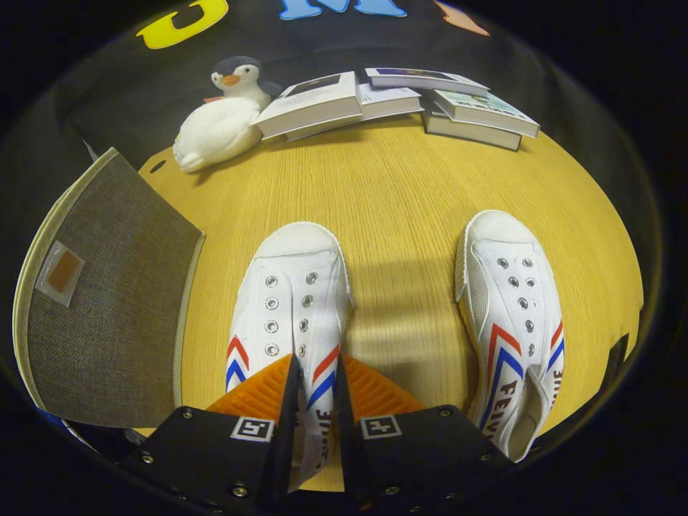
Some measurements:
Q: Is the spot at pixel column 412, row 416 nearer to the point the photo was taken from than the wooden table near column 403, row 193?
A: yes
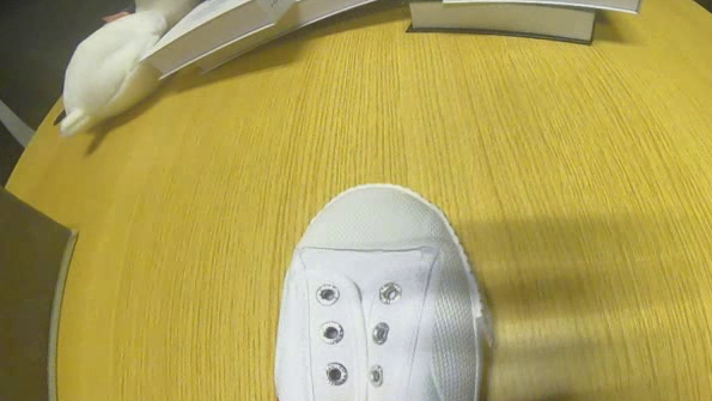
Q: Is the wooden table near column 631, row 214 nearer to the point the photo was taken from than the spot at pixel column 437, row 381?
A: no
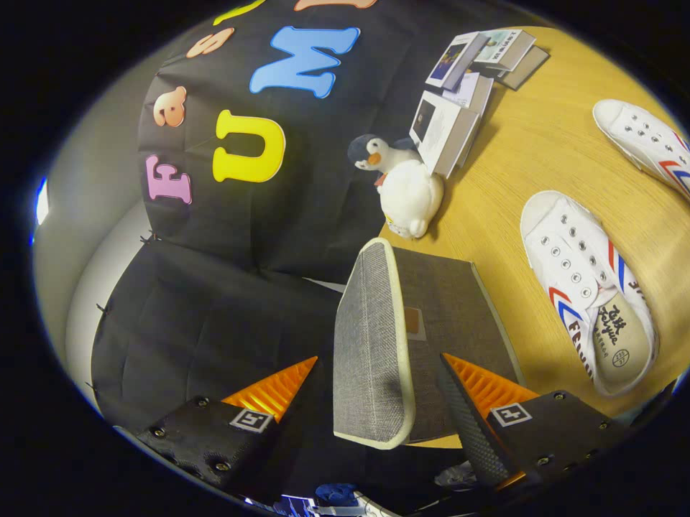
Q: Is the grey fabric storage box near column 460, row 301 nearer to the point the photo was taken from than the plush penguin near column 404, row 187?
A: yes
